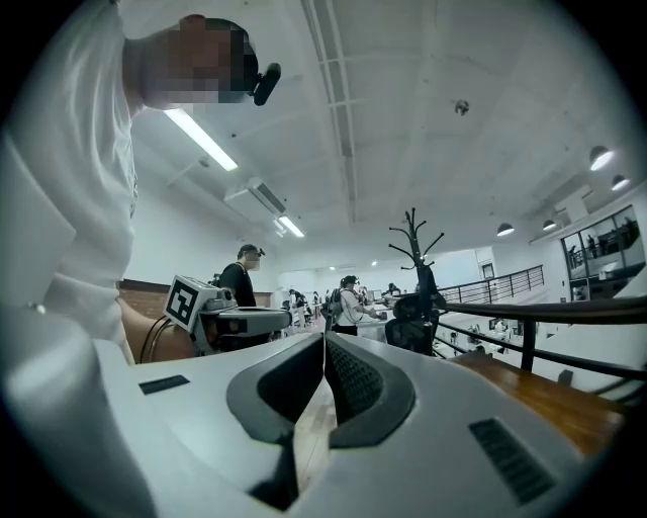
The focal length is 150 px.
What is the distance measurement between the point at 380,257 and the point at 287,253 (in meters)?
3.151

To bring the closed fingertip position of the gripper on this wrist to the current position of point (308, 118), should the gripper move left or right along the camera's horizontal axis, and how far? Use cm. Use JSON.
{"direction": "left", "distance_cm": 22.6}

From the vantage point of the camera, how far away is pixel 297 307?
4929 mm

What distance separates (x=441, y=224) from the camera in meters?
4.110

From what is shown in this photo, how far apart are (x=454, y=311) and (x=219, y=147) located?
2954mm

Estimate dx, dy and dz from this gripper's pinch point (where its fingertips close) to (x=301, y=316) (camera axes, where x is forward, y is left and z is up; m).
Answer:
(4.807, 0.787, -1.880)

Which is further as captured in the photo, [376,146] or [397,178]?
[397,178]

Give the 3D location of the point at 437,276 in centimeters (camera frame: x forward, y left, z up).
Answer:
(446.1, -373.7, -61.5)

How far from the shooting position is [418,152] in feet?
7.776

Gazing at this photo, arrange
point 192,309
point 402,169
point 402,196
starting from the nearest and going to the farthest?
point 192,309 < point 402,169 < point 402,196

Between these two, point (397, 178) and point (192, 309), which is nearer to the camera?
point (192, 309)

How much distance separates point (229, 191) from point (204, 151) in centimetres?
87.8

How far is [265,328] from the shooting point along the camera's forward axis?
199 mm

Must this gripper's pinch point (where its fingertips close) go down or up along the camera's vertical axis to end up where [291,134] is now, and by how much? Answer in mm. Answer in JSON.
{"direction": "up", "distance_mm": 1914}

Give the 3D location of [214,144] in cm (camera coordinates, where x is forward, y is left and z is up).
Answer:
(129.0, 127.3, 131.4)

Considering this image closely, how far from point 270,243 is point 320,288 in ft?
7.705

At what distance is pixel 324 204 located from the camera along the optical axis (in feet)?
12.390

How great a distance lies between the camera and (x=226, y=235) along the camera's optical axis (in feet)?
11.088

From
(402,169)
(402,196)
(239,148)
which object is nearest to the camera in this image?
(239,148)

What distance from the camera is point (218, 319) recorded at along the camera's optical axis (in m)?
0.177

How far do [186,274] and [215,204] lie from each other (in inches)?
65.56

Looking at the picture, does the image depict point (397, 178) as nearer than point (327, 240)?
Yes

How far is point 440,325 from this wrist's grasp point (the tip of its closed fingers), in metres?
1.845

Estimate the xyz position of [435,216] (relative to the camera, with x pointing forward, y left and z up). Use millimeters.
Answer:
(4088, -3404, 1316)

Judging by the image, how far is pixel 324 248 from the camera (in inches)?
200.35

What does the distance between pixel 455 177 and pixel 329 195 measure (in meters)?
3.226

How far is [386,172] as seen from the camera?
2.946 metres
